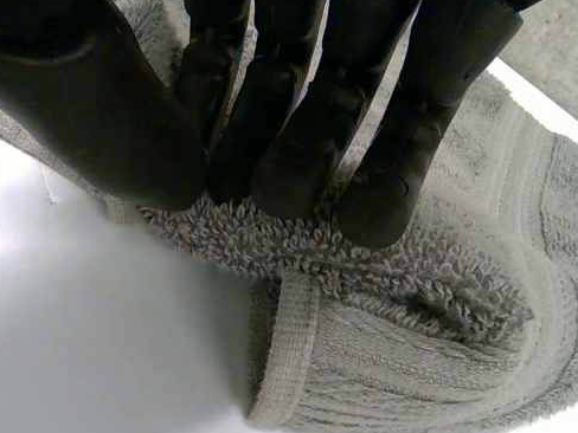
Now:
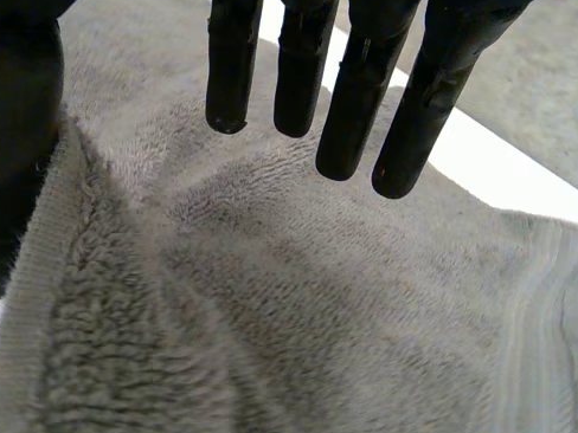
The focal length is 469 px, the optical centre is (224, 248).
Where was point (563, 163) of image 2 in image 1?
out of view
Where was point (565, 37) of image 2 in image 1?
out of view
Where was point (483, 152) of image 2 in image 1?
[515, 94]
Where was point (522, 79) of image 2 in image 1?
[562, 22]
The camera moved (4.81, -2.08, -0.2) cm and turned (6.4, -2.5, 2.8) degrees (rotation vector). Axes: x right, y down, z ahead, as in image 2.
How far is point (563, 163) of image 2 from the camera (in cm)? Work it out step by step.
In image 1: out of view, so can't triangulate
Estimated depth ≈ 52.3 cm
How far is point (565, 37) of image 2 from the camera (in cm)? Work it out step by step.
In image 1: out of view, so can't triangulate
Estimated depth ≈ 49.3 cm
